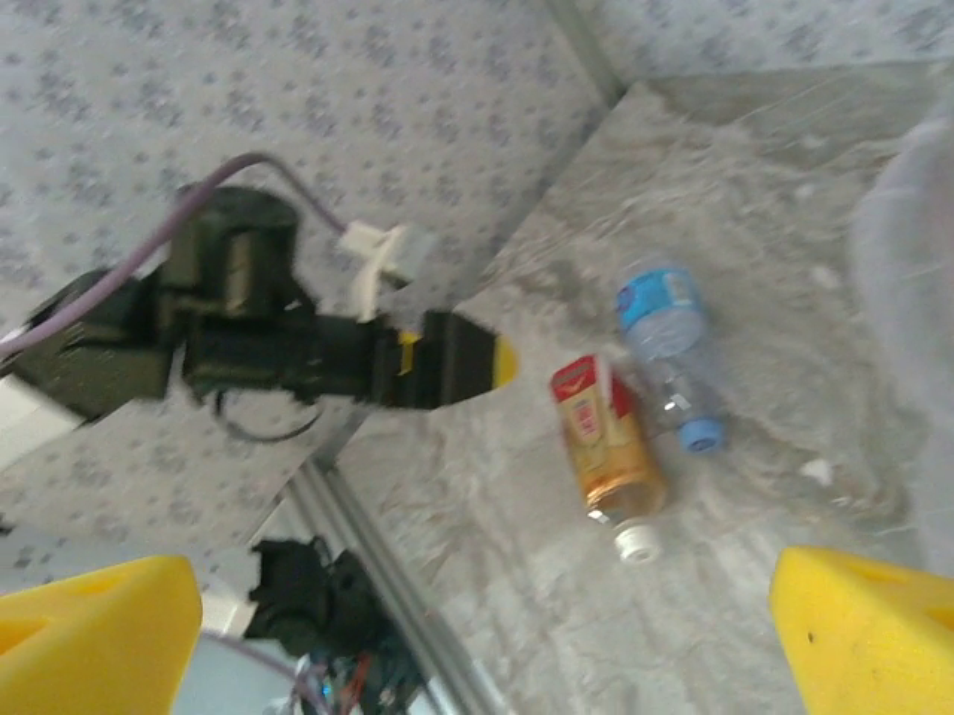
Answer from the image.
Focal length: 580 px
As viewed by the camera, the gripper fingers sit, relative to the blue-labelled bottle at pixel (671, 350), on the left.
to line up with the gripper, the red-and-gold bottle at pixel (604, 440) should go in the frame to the left.
